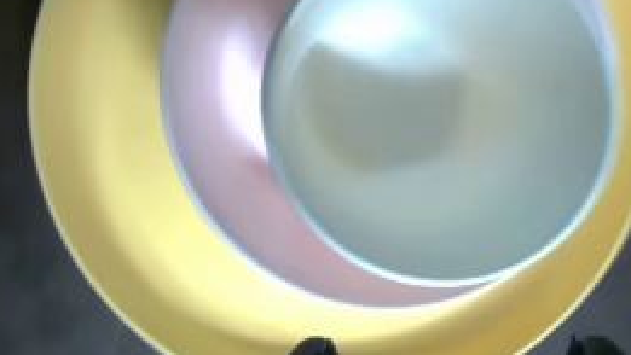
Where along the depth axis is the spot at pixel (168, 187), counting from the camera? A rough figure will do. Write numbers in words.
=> Two hundred forty-one millimetres
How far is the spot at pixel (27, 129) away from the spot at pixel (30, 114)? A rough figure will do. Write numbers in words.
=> Nineteen millimetres
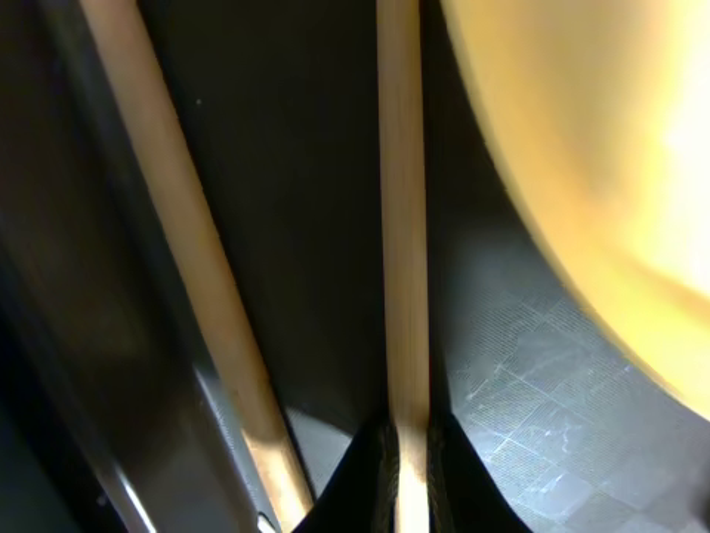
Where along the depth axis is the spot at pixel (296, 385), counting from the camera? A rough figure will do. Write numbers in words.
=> Ninety-one millimetres
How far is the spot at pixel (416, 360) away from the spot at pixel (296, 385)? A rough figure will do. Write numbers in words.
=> Twenty-three millimetres
